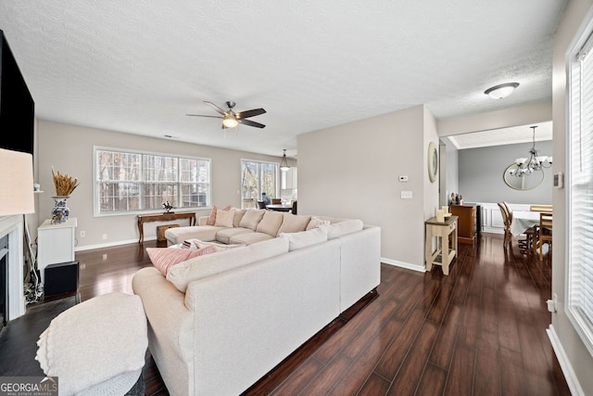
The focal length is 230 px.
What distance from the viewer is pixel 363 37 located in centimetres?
191

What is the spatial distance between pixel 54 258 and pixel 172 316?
3043mm

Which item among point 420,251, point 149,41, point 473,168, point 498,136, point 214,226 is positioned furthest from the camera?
point 473,168

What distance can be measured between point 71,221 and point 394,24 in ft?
15.2

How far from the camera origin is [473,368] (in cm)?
156

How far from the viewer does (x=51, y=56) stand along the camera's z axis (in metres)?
2.16

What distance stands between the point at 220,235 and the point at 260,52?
2.92 meters

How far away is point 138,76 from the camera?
2.55m

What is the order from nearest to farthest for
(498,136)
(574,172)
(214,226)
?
1. (574,172)
2. (214,226)
3. (498,136)

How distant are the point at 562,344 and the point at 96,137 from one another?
7.17 metres

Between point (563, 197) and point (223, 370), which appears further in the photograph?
point (563, 197)

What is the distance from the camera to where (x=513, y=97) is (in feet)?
10.5

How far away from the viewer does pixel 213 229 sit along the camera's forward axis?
4.18 m

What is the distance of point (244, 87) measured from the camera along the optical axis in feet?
9.33

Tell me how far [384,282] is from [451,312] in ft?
2.83

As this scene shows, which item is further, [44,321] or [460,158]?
[460,158]

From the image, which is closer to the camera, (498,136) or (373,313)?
(373,313)

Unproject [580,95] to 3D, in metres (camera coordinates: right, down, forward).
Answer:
(1.77, -0.64, 1.40)

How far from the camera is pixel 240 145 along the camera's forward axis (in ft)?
20.9

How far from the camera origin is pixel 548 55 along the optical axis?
217 cm

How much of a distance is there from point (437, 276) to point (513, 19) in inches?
114

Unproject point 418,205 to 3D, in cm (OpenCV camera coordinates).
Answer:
(189, 11, 349)

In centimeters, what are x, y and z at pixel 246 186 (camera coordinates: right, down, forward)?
(-170, -37, 757)
